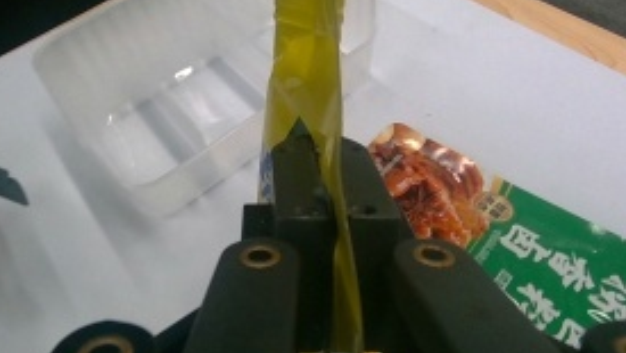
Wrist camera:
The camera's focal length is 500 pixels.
From this vantage point, how far off is the pouch @ (308, 60)?
11.1 centimetres
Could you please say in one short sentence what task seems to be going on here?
The gripper seems to be picking up or moving a yellow packaged item, perhaps to place it in the container.
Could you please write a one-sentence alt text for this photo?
A dark gripper holds a yellow wrapper above a white table, with a clear container and a green food packet nearby.
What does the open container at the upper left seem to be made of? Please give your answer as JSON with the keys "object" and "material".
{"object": "open container", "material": "clear plastic"}
Tell me the distance from the viewpoint to the tray @ (180, 103).
42.1 centimetres
